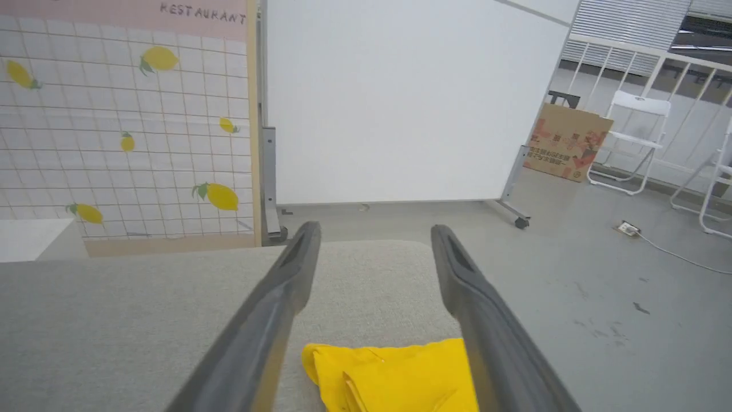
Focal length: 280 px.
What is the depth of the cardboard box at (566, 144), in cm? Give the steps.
Actual size ≈ 47.3 cm
Opposite edges: (558, 175), (577, 109)
Size in pixels = √((577 − 558)² + (175 − 109)²) = 69 px
Distance = focal length × actual size ÷ size in pixels = 280 × 47.3 ÷ 69 = 191.9 cm
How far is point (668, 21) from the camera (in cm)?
188.5
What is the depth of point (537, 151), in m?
2.109
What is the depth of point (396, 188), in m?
1.213
